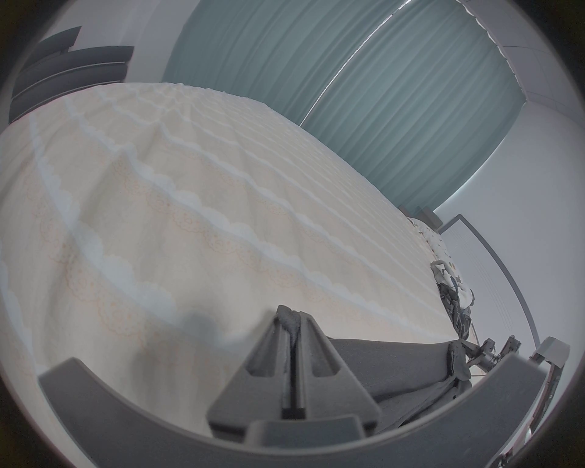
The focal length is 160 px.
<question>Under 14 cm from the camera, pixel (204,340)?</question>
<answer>yes</answer>
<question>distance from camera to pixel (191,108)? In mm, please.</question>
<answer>236</answer>
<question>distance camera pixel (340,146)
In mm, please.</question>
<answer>1280</answer>
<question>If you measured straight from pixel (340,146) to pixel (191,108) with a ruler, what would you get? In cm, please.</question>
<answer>133.9</answer>
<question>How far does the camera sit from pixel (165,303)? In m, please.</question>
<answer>0.067</answer>
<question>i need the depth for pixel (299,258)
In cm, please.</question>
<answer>14.9</answer>
